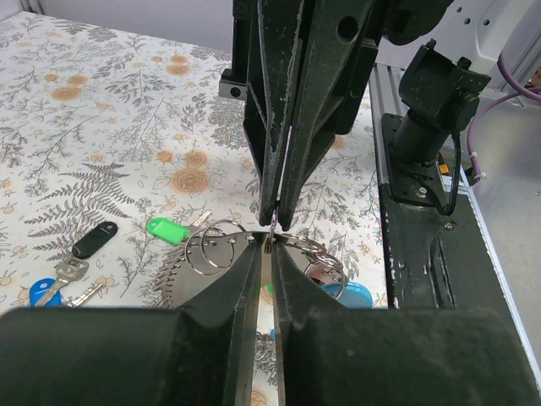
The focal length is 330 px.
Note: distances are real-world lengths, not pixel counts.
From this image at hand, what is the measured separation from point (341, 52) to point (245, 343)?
0.11m

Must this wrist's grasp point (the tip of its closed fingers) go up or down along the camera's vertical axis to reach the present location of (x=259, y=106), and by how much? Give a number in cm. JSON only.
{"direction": "up", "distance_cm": 6.6}

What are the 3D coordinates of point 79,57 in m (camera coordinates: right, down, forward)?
(-0.329, -0.255, 0.555)

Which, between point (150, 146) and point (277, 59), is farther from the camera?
point (150, 146)

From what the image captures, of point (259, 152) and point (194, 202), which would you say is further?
point (194, 202)

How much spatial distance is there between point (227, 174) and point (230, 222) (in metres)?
0.08

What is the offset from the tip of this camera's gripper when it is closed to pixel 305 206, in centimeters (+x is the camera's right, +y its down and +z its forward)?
(4.3, -1.9, 24.2)

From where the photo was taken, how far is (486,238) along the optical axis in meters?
0.39

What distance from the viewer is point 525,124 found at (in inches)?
23.18

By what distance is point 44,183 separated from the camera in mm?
363

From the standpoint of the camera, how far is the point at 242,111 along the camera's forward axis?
50.8 centimetres

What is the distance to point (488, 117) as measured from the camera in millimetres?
589

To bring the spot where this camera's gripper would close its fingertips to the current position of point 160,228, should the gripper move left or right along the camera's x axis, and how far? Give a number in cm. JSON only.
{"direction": "left", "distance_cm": 11.2}

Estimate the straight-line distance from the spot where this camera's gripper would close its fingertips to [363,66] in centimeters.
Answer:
9.9

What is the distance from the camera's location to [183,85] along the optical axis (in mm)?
538

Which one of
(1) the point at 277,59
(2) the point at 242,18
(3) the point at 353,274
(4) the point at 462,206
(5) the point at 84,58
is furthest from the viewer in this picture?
(5) the point at 84,58

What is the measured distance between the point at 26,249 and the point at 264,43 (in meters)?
0.31

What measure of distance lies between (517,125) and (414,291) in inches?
17.83

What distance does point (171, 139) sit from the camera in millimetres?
442

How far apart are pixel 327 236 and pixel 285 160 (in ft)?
0.82

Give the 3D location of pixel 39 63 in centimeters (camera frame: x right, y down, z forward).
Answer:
(-37.8, -23.2, 52.7)

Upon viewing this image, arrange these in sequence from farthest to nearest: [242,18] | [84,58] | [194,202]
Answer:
[84,58] > [194,202] > [242,18]

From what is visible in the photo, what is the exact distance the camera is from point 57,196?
13.91 inches

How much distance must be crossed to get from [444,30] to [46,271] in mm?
470

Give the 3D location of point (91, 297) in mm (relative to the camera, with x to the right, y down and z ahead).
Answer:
(-158, 79, 284)

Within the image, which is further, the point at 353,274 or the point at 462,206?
the point at 462,206

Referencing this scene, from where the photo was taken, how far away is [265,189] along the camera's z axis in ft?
0.41
